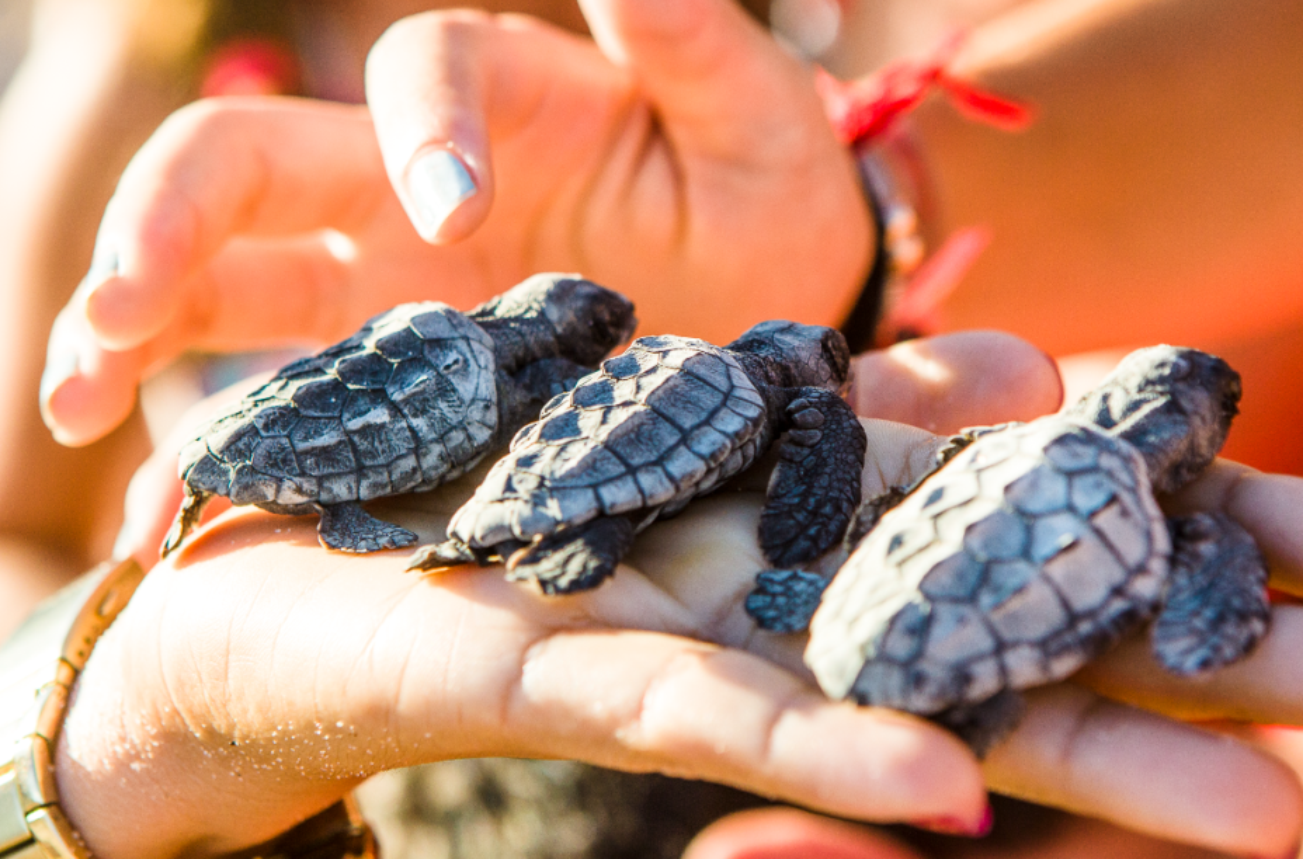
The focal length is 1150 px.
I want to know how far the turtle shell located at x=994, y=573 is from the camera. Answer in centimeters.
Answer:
The turtle shell located at x=994, y=573 sits about 11.6 centimeters away.
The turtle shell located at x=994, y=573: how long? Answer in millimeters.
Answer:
Around 39 millimeters, longest side.
